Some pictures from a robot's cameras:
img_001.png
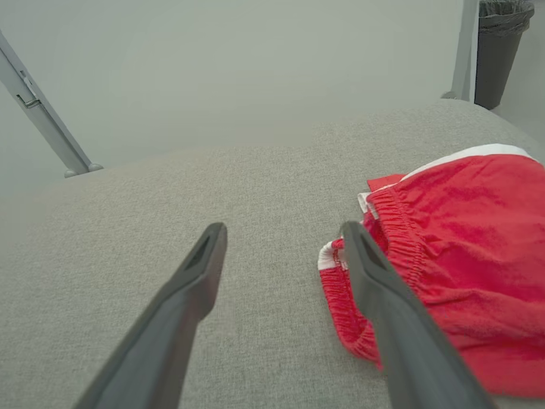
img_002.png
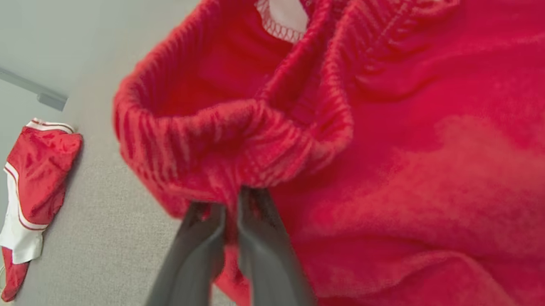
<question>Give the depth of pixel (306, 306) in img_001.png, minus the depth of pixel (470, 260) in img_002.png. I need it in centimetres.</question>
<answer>8.0</answer>
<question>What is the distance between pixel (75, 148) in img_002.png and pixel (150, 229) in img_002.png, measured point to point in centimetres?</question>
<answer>22.1</answer>
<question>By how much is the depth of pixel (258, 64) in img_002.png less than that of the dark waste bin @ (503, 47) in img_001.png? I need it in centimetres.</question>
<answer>74.8</answer>
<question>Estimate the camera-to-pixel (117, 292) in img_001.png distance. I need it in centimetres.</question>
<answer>23.3</answer>
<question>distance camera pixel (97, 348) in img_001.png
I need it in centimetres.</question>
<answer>20.2</answer>
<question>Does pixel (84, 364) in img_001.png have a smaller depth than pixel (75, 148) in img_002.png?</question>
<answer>yes</answer>
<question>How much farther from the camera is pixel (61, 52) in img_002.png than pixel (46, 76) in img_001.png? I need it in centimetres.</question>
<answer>37.3</answer>
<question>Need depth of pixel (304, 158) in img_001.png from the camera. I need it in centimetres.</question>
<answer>33.1</answer>
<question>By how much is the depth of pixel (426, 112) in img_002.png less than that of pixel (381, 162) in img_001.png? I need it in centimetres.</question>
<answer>15.6</answer>
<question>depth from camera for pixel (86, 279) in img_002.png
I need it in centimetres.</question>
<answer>33.0</answer>
